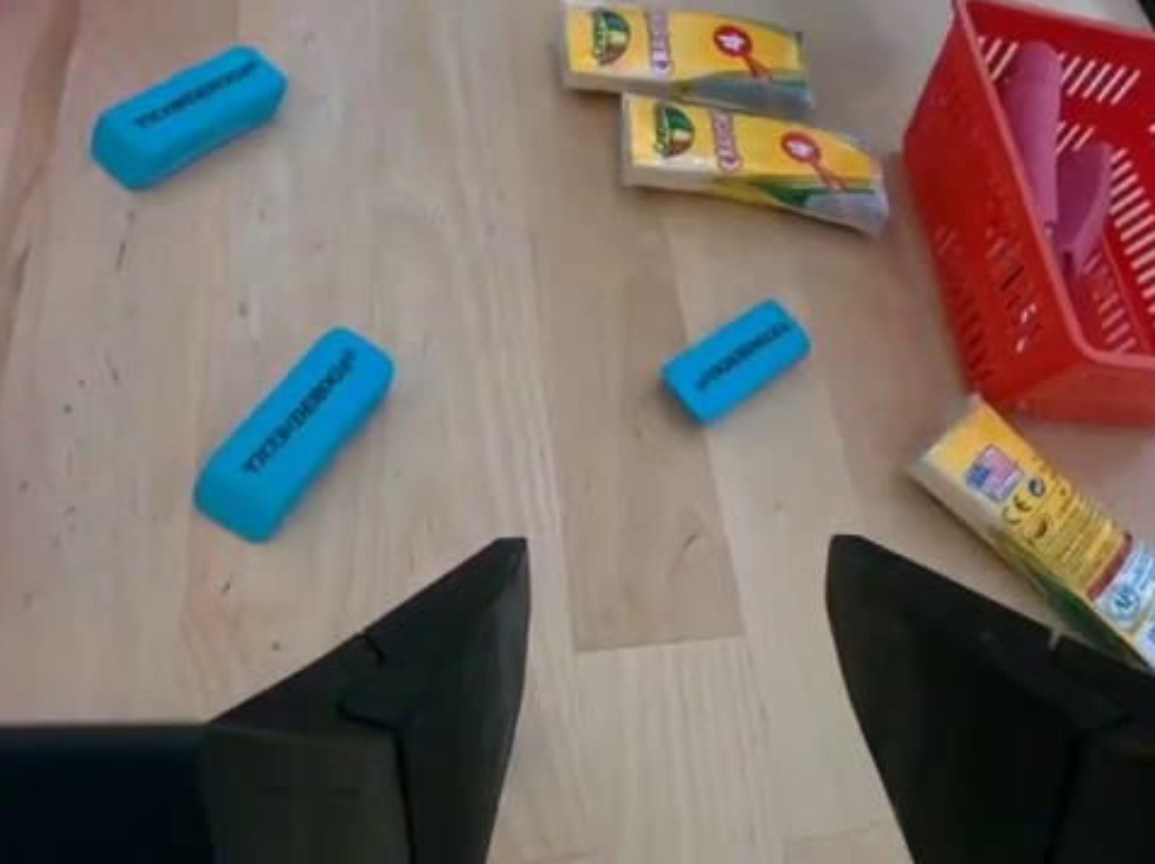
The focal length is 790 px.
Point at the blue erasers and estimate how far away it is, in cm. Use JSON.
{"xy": [296, 429], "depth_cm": 20.0}
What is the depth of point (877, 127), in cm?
32.6
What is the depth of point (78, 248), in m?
0.22
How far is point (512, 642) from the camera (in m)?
0.09
